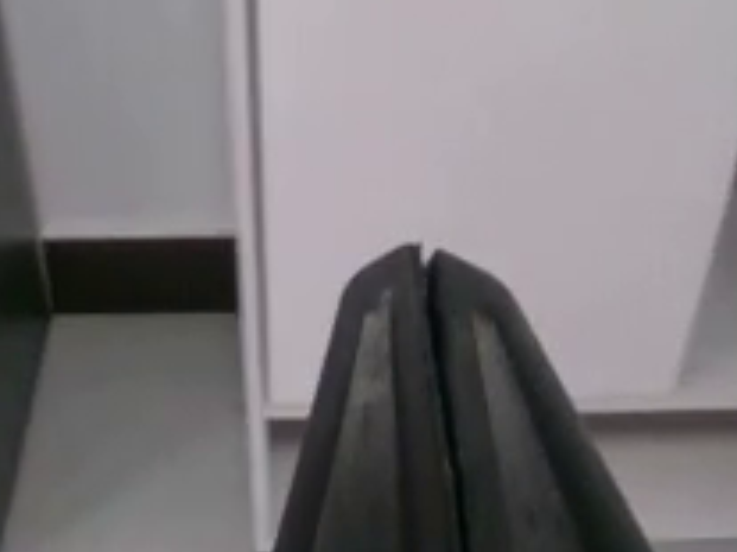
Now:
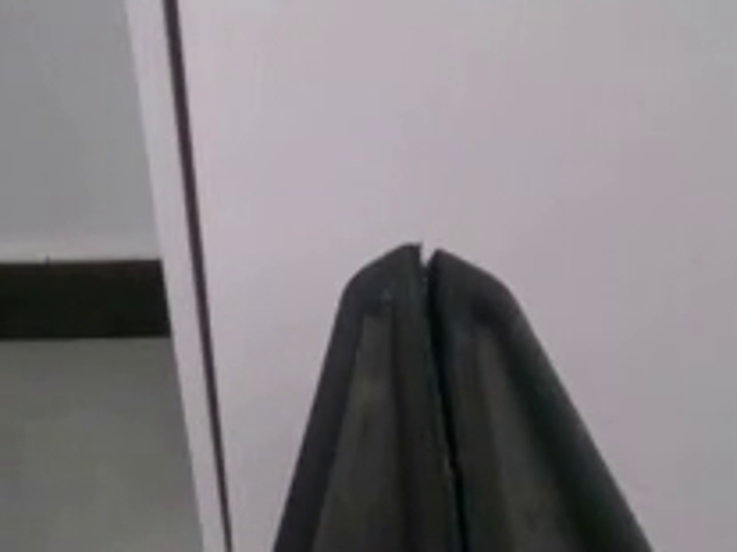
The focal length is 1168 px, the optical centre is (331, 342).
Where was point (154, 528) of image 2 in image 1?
[196, 447]
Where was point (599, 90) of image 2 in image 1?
out of view
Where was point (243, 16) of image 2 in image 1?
out of view
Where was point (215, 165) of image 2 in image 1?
[263, 51]
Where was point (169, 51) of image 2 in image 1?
out of view
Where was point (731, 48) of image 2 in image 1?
out of view
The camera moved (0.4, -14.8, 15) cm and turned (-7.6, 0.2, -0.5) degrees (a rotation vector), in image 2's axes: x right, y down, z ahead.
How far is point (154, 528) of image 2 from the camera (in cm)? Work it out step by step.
Same point in image 1: (196, 447)
Lens distortion: small
With the camera's turn undone = (196, 447) rotated by (7.6, -0.2, 0.5) degrees = (192, 291)
Parallax in y = 291 - 528 = -237 px
Pixels from centre = 291 - 342 = -51 px
Depth = (focal length · move down - pixels from centre · move ahead) / parallax = (1168 · (-14.8) - (-51) · 15) / (-237) = (-17286.4 - (-765)) / (-237) = -16521.4 / (-237) = 69.7 cm
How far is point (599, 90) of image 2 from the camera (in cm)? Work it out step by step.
Same point in image 1: out of view, so can't triangulate
Depth by eye ≈ 33.7 cm
